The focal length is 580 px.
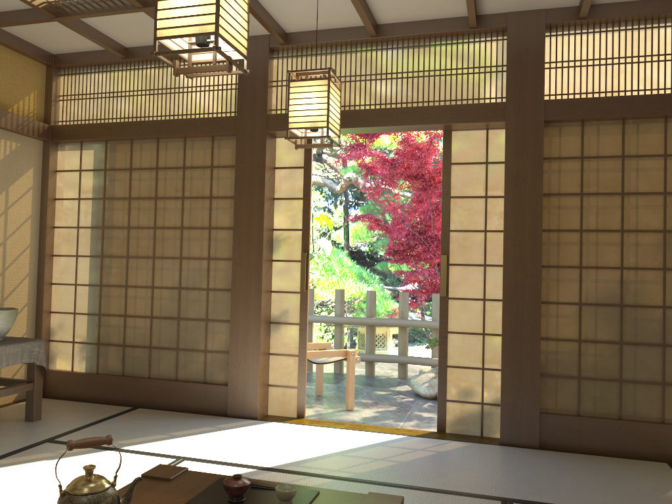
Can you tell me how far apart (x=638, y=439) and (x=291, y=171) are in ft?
10.2

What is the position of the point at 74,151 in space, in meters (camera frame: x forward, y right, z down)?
(5.13, -2.31, -0.89)

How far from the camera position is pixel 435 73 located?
428 cm

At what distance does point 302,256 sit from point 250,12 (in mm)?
1802

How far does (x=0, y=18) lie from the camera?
14.0 ft

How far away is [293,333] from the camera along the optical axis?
4.62m

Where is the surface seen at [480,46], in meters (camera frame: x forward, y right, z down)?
(4.20, 1.04, -1.48)

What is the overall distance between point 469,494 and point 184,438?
6.32 ft

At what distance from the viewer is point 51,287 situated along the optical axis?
5.14 m

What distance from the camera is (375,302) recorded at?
7102mm

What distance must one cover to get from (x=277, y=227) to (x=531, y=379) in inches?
87.2

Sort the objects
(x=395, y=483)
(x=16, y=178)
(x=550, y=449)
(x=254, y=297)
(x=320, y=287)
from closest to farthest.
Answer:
(x=395, y=483) → (x=550, y=449) → (x=254, y=297) → (x=16, y=178) → (x=320, y=287)

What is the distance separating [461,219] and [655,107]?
144 cm

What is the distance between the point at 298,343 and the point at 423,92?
2143 millimetres

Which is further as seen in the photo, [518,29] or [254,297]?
[254,297]

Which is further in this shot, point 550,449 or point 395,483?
point 550,449

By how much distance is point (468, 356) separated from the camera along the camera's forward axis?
13.9 feet

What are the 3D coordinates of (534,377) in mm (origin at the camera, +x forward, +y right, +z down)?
(3927, 1340, 844)

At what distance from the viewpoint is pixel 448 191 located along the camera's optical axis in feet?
14.2

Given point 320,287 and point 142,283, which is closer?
point 142,283

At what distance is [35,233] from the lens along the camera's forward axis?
5053 mm

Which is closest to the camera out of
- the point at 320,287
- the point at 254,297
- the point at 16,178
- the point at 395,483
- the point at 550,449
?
the point at 395,483

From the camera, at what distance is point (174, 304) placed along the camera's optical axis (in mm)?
4803
